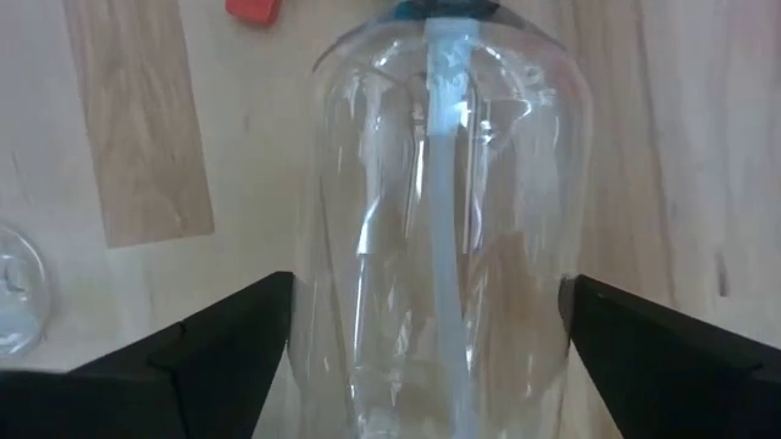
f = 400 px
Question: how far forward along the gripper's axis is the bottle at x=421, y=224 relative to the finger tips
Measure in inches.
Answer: About 0.7 inches.

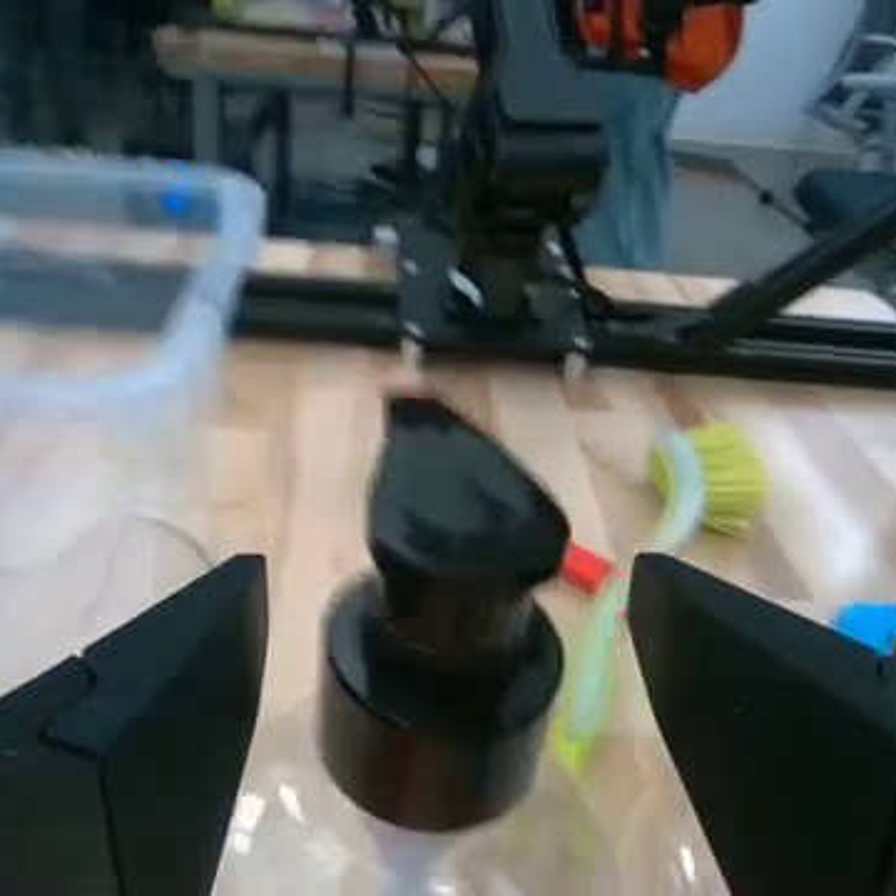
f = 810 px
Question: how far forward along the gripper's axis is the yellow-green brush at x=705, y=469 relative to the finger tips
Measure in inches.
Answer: About 10.8 inches.

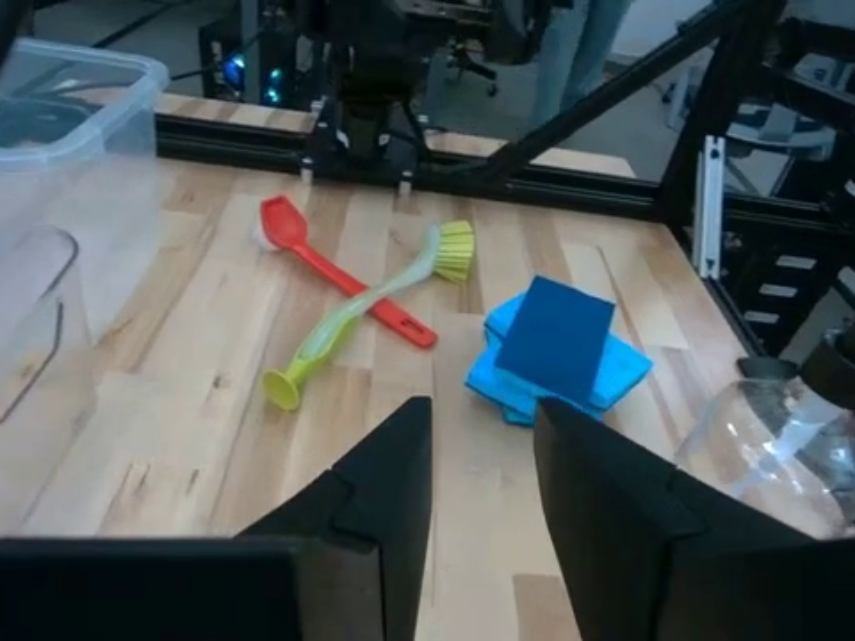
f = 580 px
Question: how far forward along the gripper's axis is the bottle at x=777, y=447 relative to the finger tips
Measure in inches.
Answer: About 4.2 inches.

